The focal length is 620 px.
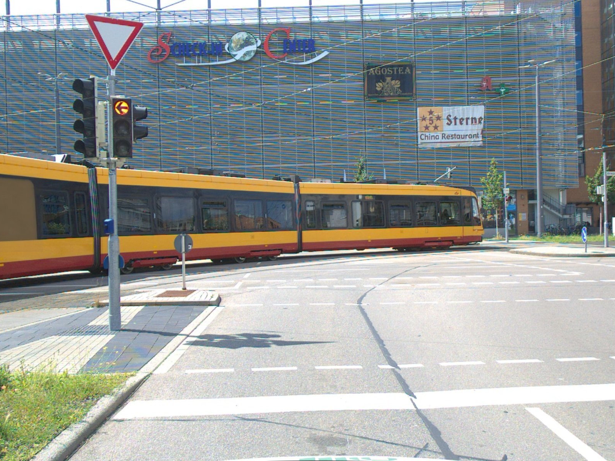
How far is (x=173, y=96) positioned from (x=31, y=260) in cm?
5106

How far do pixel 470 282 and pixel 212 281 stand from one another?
6692 millimetres

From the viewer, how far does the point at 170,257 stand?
22.3 metres

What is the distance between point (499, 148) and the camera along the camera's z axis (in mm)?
64140

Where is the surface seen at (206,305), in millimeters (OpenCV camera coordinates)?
(-1884, 1339, 11631)

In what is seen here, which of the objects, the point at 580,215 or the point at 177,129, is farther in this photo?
the point at 580,215

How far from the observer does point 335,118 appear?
2542 inches

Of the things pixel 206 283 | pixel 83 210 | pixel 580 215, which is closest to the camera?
pixel 206 283

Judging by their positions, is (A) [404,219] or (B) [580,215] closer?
(A) [404,219]

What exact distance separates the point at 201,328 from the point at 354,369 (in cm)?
339

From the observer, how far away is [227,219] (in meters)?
27.7

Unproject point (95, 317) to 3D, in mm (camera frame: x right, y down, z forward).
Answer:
(-3503, 1377, 10305)

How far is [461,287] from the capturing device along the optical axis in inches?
566

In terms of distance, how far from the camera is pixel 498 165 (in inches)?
2525

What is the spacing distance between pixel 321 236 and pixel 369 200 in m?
3.32

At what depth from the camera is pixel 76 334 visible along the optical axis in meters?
8.77

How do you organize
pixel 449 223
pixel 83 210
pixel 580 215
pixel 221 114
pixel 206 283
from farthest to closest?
pixel 580 215, pixel 221 114, pixel 449 223, pixel 83 210, pixel 206 283

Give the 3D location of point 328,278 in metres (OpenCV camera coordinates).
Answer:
(0.56, 1.24, 16.87)

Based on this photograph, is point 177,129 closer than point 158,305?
No

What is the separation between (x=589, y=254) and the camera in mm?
24424

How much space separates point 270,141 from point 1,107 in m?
32.1

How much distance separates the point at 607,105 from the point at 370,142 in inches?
1109

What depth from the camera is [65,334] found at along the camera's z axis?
341 inches
